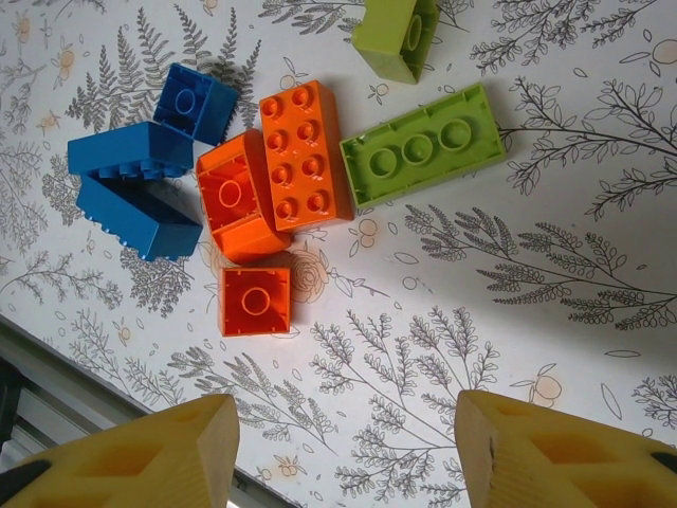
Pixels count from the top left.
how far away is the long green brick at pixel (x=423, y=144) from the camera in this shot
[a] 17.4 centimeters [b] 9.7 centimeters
a

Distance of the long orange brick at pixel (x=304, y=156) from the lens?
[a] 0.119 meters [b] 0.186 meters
b

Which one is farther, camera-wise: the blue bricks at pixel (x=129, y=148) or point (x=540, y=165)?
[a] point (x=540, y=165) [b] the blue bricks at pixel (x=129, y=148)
b

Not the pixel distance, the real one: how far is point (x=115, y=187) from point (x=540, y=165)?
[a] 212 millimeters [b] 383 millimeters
a

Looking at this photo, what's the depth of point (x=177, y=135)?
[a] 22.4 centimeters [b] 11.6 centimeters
a

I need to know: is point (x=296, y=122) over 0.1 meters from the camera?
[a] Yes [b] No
a

